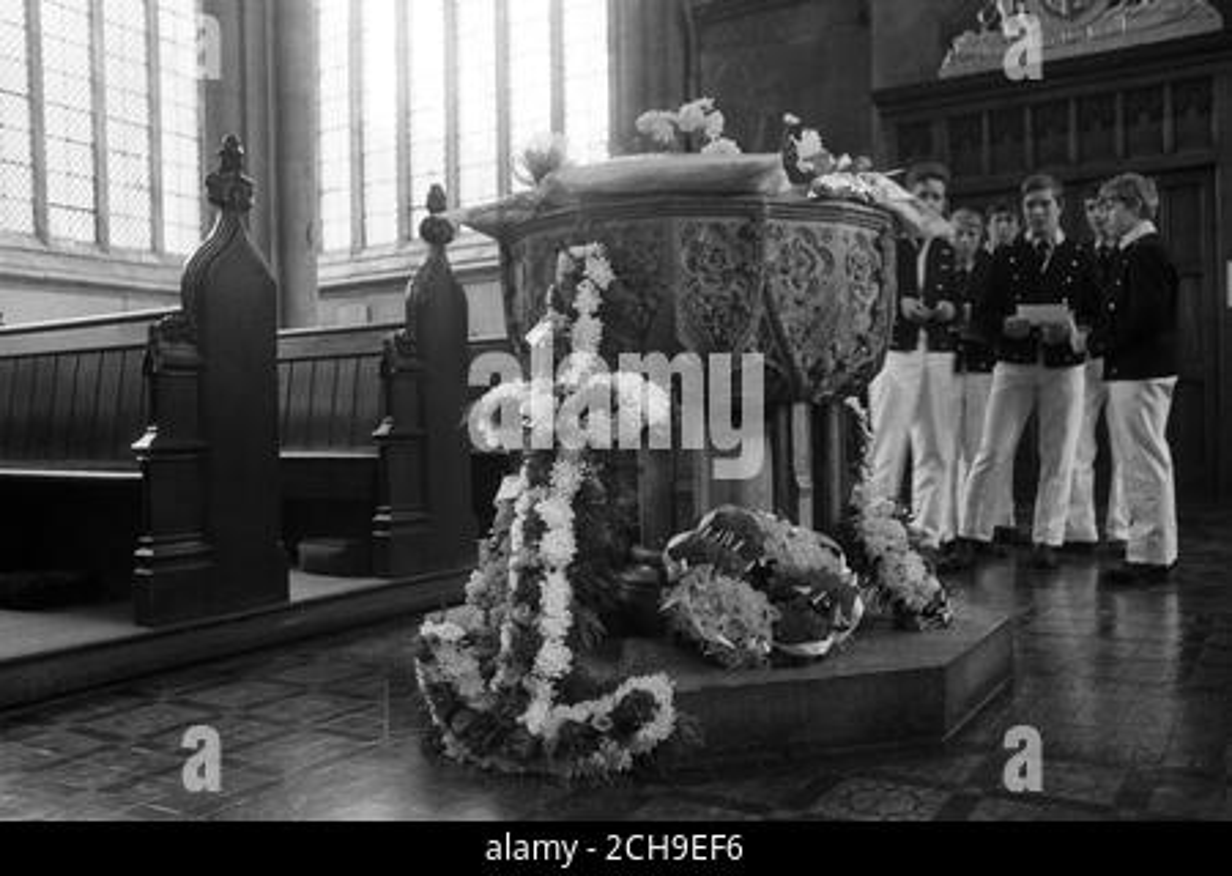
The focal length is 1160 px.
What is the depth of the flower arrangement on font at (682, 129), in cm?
351.0
